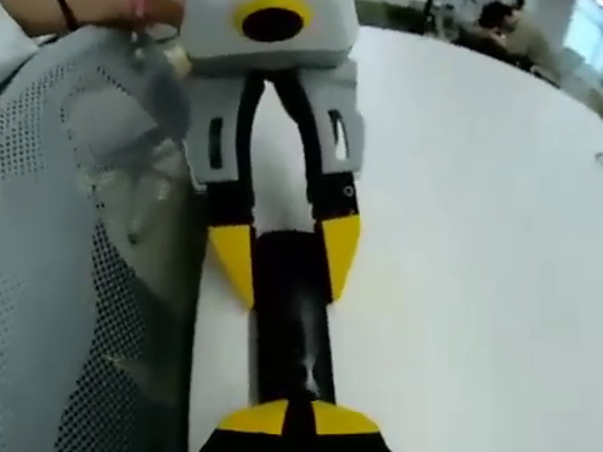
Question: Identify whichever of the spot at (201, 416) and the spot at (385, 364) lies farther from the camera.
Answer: the spot at (385, 364)

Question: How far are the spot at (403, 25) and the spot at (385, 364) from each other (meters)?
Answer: 2.403 metres

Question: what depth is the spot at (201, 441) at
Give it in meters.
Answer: 0.110 metres

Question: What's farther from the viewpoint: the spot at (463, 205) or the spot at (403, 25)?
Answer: the spot at (403, 25)

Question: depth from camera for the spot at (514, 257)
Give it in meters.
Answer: 0.183 metres

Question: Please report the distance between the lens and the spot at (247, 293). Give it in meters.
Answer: 0.145 metres

